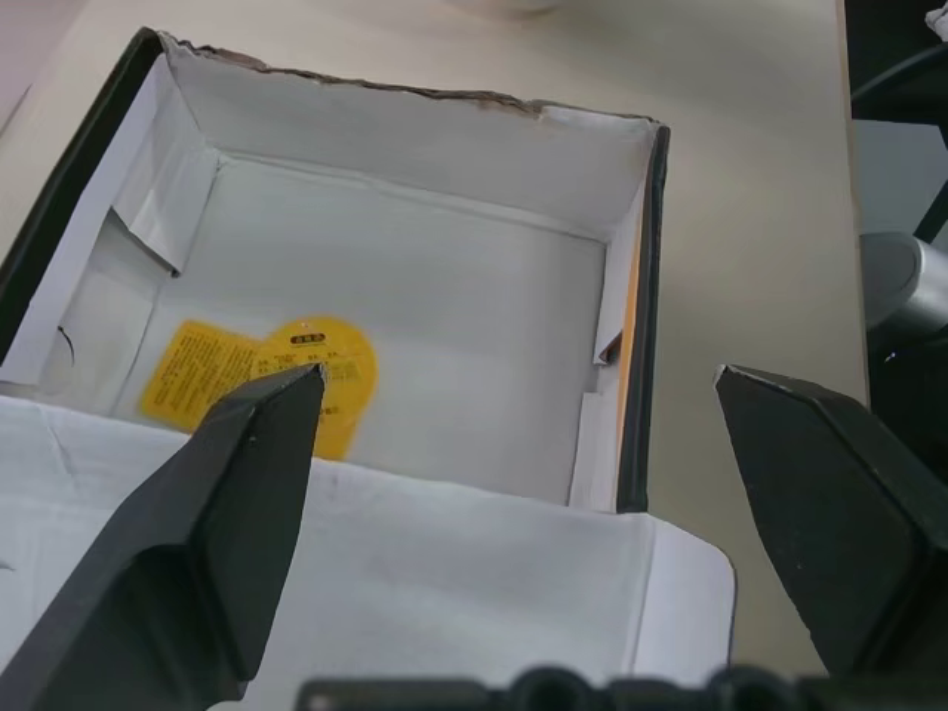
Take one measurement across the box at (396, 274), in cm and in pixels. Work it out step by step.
Actual size ≈ 17.9 cm
Endpoints: (33, 210), (655, 320)
Size in the image = sqrt((655 - 33)^2 + (320 - 210)^2) = 632 px
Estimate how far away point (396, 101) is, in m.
0.205
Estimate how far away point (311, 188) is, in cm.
24.6
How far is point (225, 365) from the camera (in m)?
0.215
